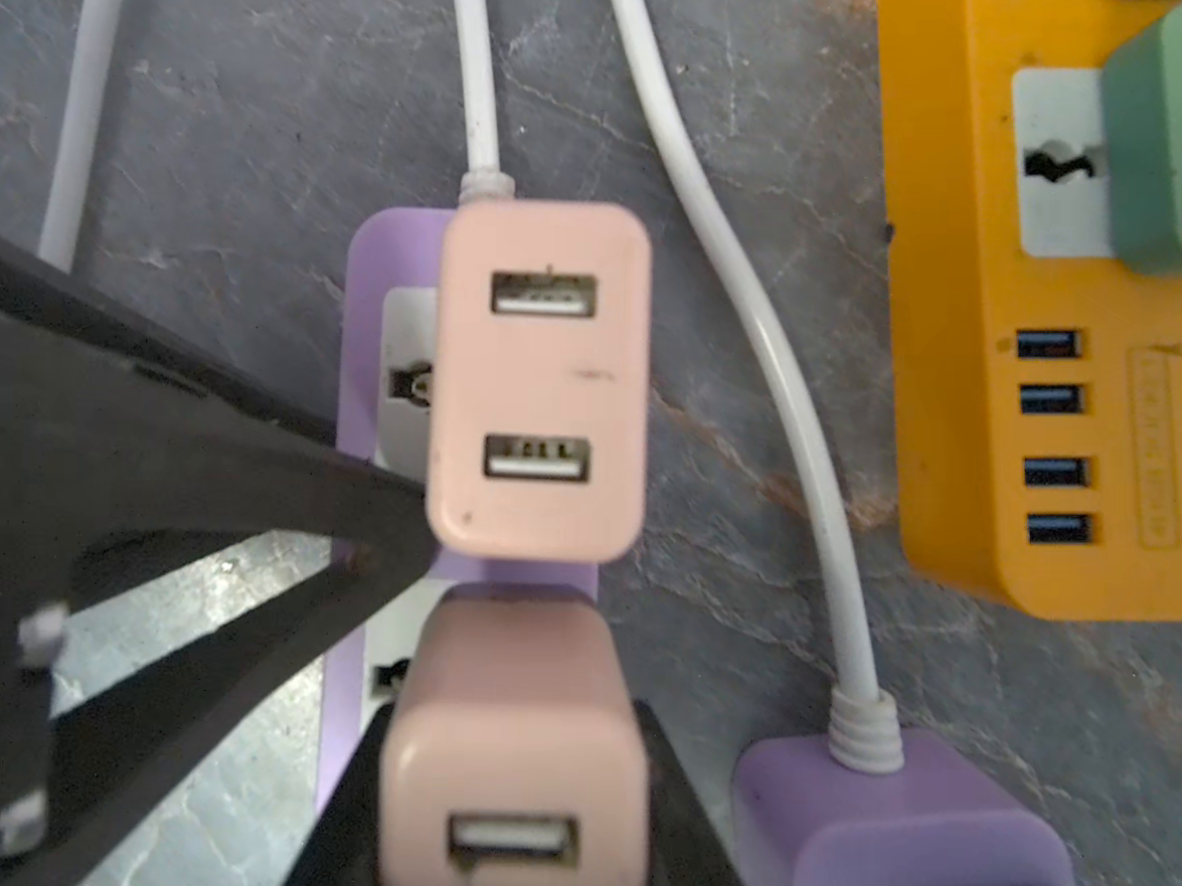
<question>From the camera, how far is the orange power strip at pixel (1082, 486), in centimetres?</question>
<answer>It's about 12.4 centimetres away.</answer>
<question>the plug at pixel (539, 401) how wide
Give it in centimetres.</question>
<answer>Somewhere near 2.5 centimetres.</answer>
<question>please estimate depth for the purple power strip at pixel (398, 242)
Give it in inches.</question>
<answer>I'd say 5.0 inches.</answer>
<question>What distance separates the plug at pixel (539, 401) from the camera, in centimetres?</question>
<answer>The plug at pixel (539, 401) sits about 8.0 centimetres away.</answer>
